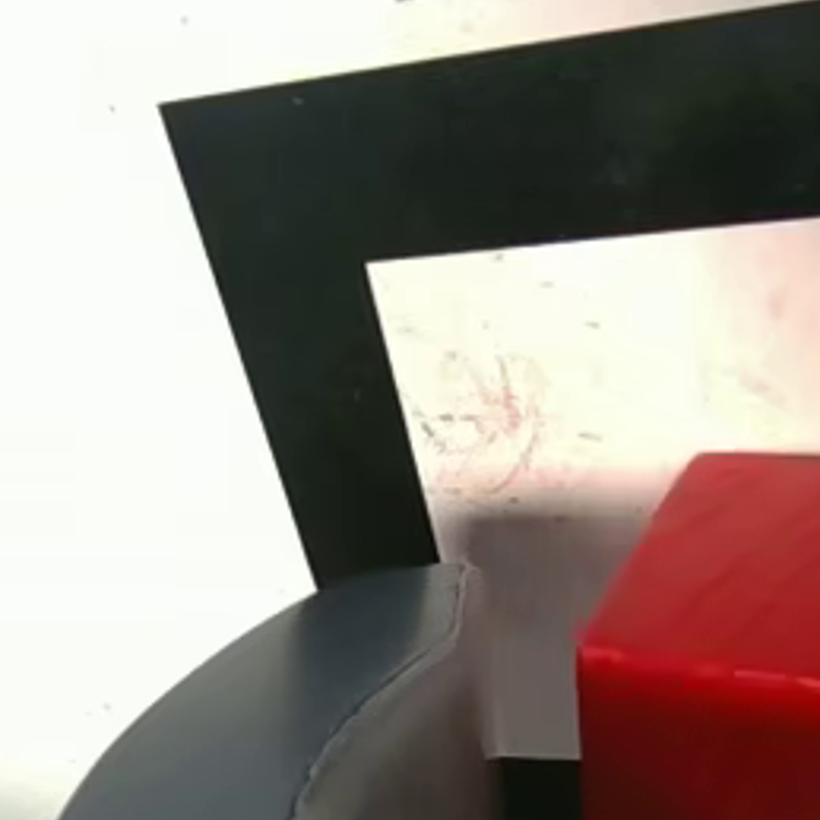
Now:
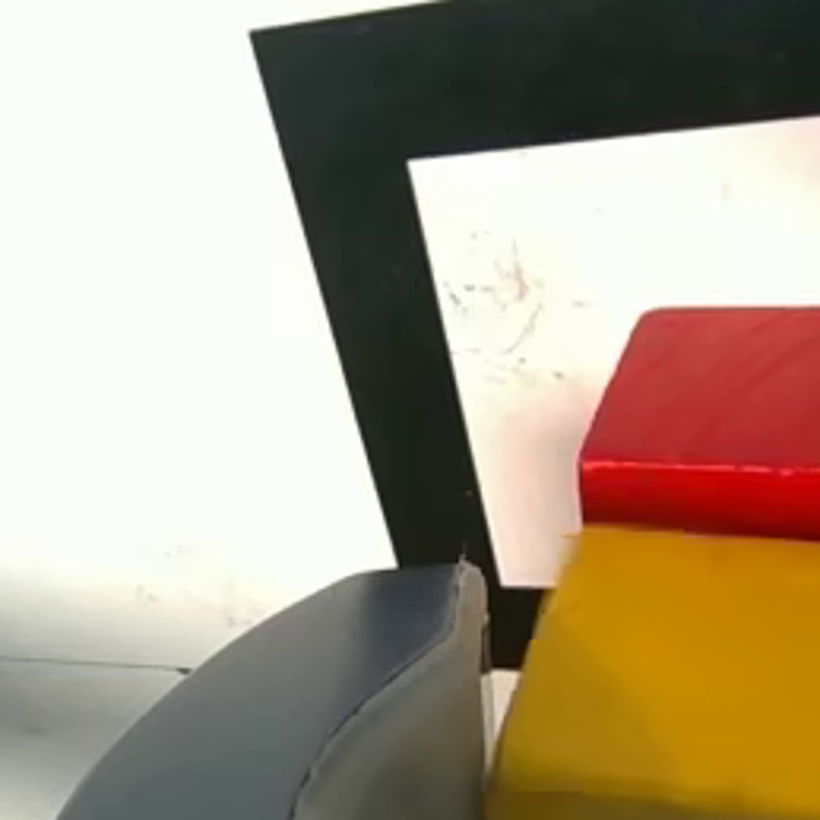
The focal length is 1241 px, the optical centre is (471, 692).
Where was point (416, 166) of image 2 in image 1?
[376, 270]
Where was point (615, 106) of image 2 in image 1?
[631, 197]
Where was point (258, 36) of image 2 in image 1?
[170, 110]
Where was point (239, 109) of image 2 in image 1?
[147, 200]
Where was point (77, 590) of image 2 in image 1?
out of view
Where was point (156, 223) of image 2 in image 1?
[52, 337]
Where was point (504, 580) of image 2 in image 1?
[493, 752]
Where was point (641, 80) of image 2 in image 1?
[664, 165]
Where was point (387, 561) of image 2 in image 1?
hidden
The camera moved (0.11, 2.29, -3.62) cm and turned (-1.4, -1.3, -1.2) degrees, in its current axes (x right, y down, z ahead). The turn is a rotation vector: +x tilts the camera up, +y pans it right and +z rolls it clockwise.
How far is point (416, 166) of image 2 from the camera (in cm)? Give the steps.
Same point in image 1: (376, 270)
Lens distortion: small
Corrected for the turn = (376, 270) rotated by (1.4, 1.3, 1.2) degrees = (413, 235)
Parallax in y = 235 - 166 = 69 px
Pixels from centre = 235 - 692 = -457 px
Depth = (focal length × move down - pixels from centre × move ahead) / parallax = (1241 × 2.29 - (-457) × (-3.62)) / 69 = (2841.89 - 1654.34) / 69 = 1187.55 / 69 = 17.2 cm
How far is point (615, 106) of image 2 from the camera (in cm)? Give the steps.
Same point in image 1: (631, 197)
Lens distortion: small
Corrected for the turn = (631, 197) rotated by (1.4, 1.3, 1.2) degrees = (672, 164)
Parallax in y = 164 - 106 = 58 px
Pixels from centre = 164 - 692 = -528 px
Depth = (focal length × move down - pixels from centre × move ahead) / parallax = (1241 × 2.29 - (-528) × (-3.62)) / 58 = (2841.89 - 1911.36) / 58 = 930.53 / 58 = 16.0 cm
